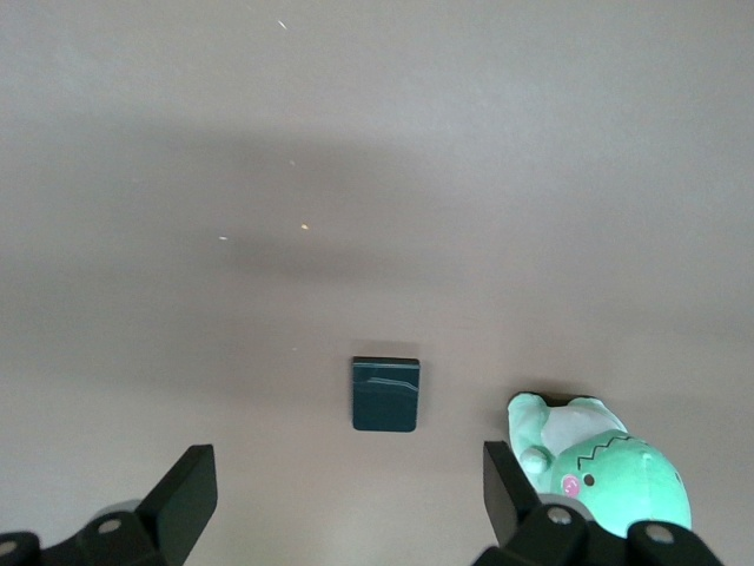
For a straight-on approach to the green plush dinosaur, shift the end effector 183 mm right and 104 mm down.
Aligning the TCP with the small black phone requires a shift to the right.
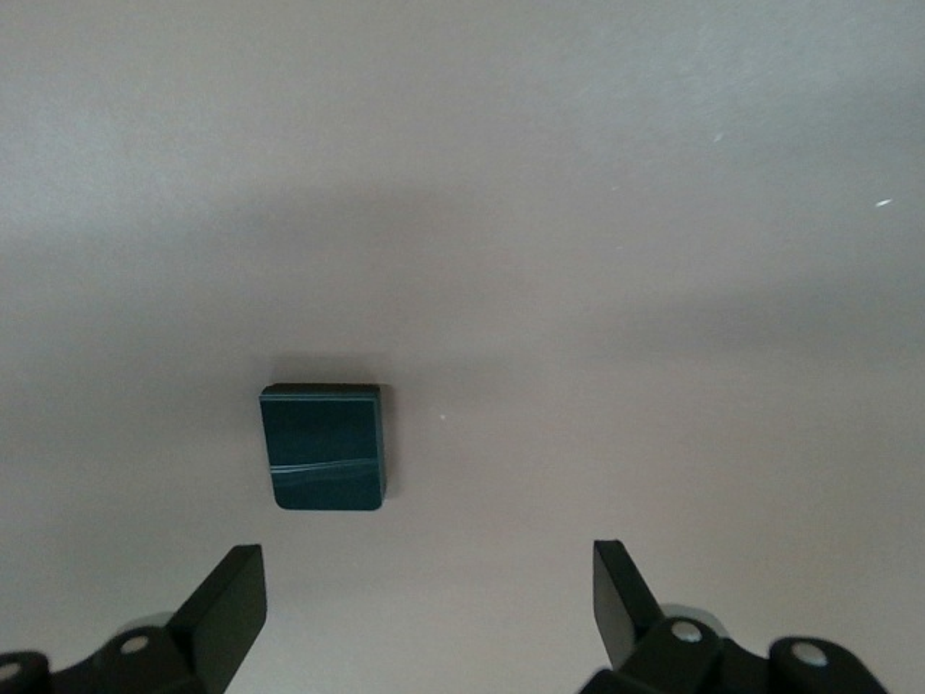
Aligning the TCP with the phone requires a shift to the left.
